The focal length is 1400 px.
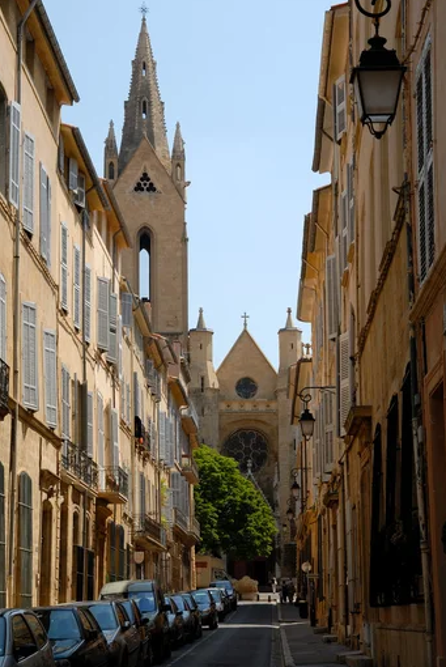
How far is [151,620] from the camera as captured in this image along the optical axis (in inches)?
1100

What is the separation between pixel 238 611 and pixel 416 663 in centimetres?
6040

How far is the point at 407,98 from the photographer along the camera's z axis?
15.9 meters

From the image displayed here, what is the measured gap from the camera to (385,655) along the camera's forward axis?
2025 cm

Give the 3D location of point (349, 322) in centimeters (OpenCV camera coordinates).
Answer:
(270, -24, 2984)

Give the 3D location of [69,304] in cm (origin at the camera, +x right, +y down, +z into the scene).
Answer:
(-351, -67, 3219)

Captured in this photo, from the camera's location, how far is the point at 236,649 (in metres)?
34.7

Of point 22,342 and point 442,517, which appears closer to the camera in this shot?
point 442,517

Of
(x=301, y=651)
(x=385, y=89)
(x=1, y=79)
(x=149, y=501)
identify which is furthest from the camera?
(x=149, y=501)

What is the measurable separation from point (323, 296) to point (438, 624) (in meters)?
27.8

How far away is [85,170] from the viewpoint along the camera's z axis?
115 feet

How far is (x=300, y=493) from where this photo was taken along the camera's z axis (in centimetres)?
7589

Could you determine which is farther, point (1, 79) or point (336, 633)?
point (336, 633)

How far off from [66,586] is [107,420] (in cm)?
917

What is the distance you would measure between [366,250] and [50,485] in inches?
354

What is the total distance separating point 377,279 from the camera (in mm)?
21397

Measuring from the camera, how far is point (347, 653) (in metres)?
26.1

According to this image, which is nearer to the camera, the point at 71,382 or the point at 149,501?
the point at 71,382

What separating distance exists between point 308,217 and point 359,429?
72.8ft

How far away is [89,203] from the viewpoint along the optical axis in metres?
36.4

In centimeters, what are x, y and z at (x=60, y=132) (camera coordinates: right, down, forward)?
(-364, -450, 3146)

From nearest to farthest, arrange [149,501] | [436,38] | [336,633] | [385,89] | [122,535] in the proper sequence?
1. [385,89]
2. [436,38]
3. [336,633]
4. [122,535]
5. [149,501]

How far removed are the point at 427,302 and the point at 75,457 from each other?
19618 mm
